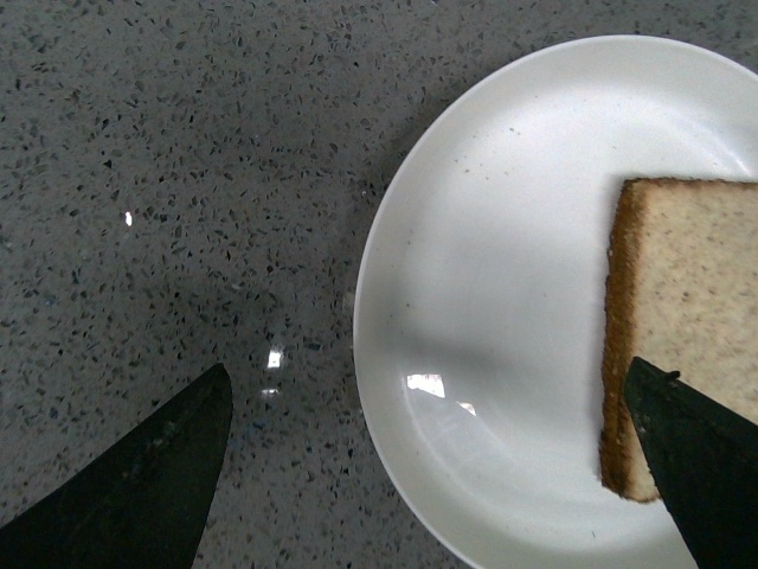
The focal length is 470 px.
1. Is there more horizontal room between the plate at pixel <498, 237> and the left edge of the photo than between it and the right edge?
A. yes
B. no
A. yes
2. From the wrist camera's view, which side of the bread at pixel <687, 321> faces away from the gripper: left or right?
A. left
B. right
B. right
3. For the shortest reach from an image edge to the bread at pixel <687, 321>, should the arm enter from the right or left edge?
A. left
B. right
B. right
